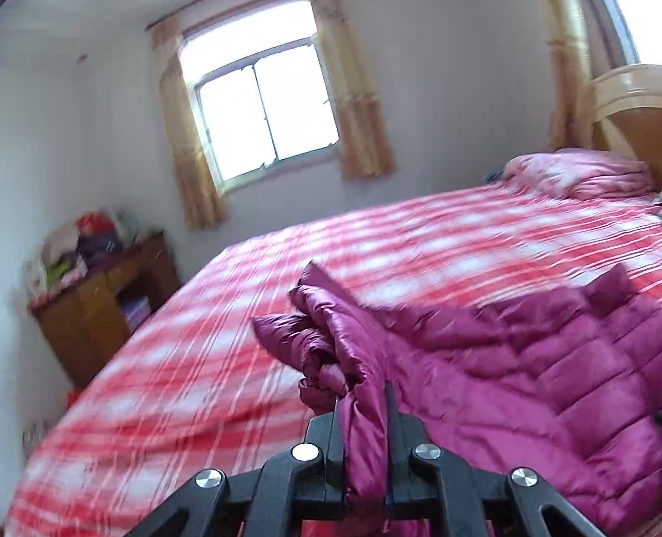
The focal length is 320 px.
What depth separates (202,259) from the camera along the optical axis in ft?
7.834

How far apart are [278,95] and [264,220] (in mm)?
973

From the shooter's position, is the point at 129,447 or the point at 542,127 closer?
the point at 129,447

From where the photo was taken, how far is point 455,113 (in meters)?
1.969

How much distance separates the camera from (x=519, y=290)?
0.419 meters

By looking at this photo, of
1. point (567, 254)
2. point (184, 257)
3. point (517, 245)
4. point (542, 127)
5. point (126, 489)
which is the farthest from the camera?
point (184, 257)

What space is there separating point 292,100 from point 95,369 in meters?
2.217

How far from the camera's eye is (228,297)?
29.98 inches

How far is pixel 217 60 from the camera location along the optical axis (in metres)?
1.979

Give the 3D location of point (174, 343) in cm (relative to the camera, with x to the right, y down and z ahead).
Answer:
(-32.8, 14.5, 58.7)

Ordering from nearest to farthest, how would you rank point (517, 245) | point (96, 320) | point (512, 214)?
point (517, 245), point (512, 214), point (96, 320)

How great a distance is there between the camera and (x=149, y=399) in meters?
0.407

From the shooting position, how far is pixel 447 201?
3.914 ft

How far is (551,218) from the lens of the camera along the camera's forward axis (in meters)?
0.691

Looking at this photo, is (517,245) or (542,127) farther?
(542,127)

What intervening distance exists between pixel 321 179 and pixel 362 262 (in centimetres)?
161.0

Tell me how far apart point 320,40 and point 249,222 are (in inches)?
57.41

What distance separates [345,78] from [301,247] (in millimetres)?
1490

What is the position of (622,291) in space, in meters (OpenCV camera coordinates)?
(0.297, 0.012, 0.220)

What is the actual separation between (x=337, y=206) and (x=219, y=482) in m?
2.249

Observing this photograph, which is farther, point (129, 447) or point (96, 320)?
point (96, 320)

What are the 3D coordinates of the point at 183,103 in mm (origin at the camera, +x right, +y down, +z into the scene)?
(-1111, -1252, 1937)

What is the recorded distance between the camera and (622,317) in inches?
8.20
